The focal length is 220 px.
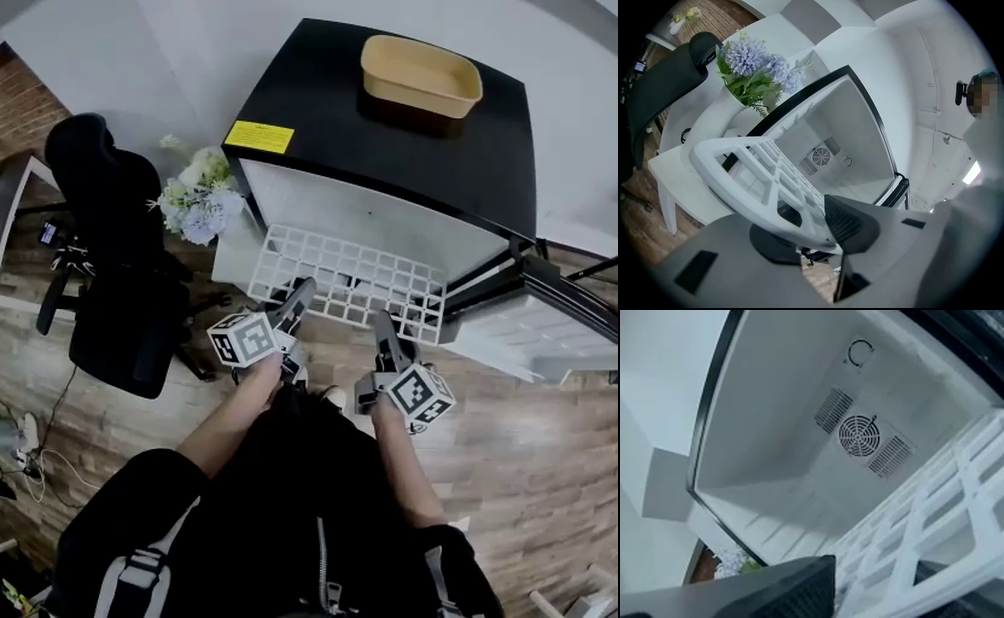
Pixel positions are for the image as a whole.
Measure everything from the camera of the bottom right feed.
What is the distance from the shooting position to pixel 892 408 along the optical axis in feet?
1.142

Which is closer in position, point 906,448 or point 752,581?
point 752,581

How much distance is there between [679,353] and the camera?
0.751m

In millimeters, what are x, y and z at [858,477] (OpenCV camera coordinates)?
(95, 27, 438)

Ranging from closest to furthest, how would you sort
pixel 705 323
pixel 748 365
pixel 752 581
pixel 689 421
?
1. pixel 752 581
2. pixel 748 365
3. pixel 705 323
4. pixel 689 421

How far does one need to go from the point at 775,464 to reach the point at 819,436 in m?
0.121

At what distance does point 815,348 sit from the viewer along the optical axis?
0.312m

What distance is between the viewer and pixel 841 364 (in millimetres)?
362

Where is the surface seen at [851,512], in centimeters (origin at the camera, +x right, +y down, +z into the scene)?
(8.8, 11.3, 48.5)

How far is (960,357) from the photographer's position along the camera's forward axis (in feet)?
0.380

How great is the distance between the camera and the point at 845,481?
45.7 centimetres

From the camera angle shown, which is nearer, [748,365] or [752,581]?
[752,581]

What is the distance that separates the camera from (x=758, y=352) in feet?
0.801

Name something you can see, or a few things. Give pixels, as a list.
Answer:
- shelf [980,511]

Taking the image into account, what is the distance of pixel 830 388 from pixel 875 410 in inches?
3.83

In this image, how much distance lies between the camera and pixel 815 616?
88mm

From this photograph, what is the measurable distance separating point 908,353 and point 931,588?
0.345 metres

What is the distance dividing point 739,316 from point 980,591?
272mm
